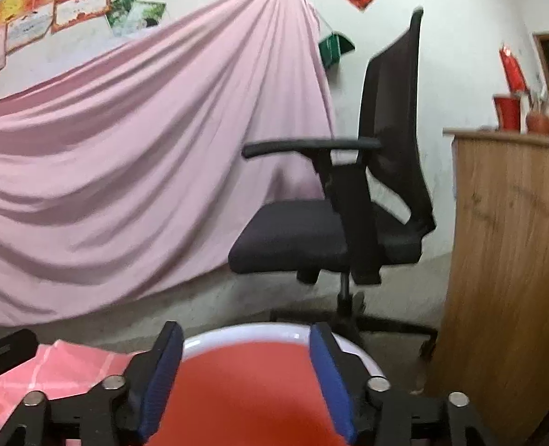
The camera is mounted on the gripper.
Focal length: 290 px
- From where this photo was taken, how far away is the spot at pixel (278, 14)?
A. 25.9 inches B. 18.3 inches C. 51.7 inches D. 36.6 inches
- D.
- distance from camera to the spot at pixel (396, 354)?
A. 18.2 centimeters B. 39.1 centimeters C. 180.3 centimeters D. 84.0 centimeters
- D.
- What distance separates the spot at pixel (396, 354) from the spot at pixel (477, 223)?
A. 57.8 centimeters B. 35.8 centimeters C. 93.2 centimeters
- A.
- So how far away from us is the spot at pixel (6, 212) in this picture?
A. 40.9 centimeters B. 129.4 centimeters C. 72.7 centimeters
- C.
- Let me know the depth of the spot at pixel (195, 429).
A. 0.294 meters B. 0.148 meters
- A.
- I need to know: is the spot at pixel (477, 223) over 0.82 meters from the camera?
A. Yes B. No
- B.
